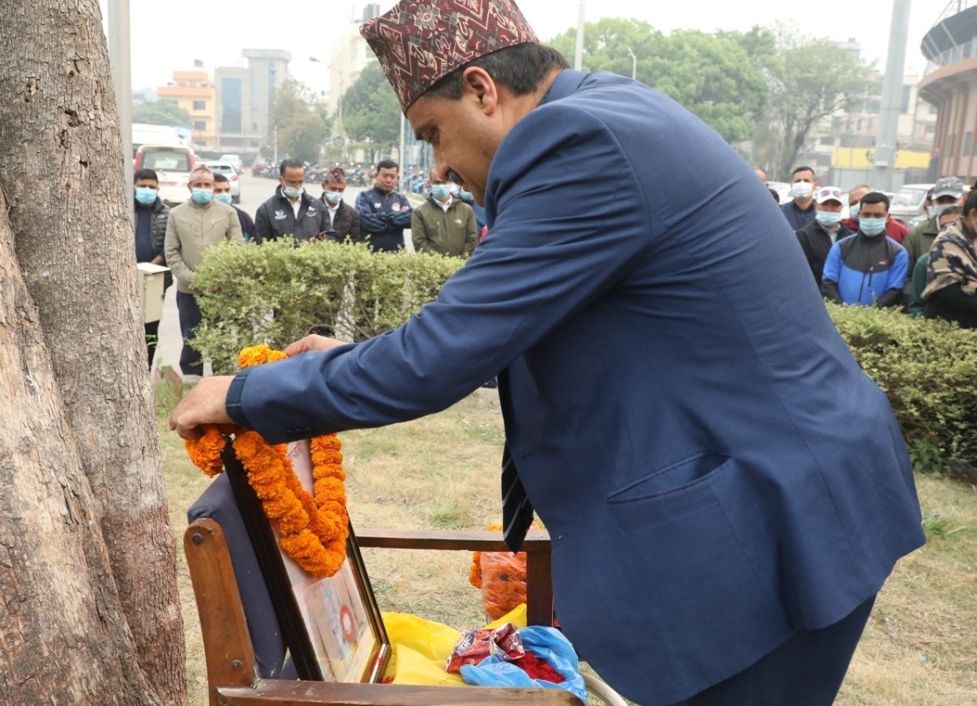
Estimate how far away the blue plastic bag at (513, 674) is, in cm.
241.6
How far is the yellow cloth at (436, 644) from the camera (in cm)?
261.7
